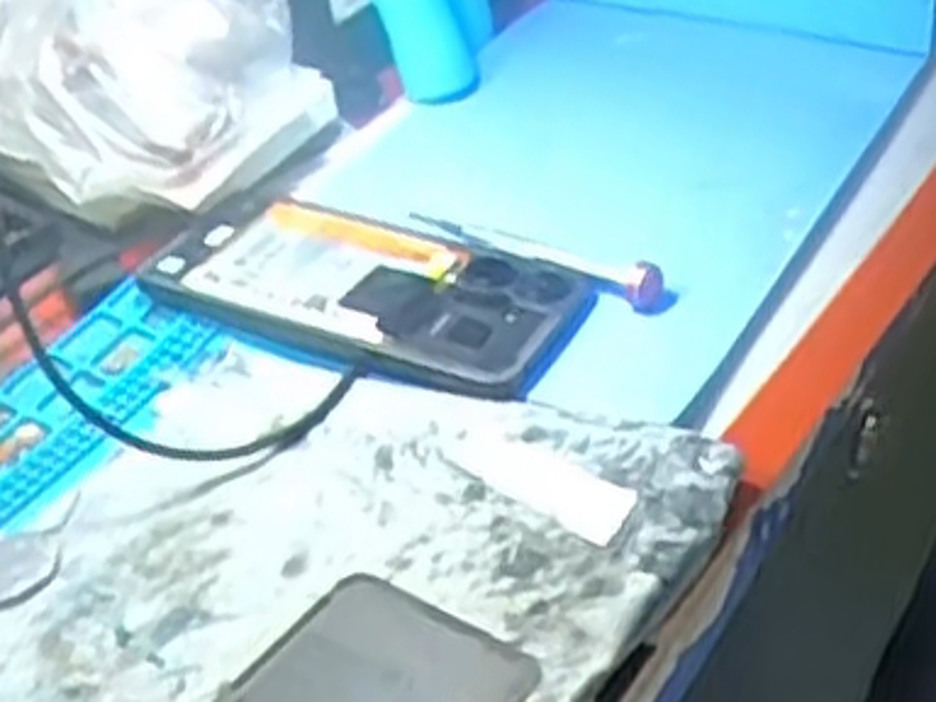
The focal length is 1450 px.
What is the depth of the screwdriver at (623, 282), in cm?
57.7
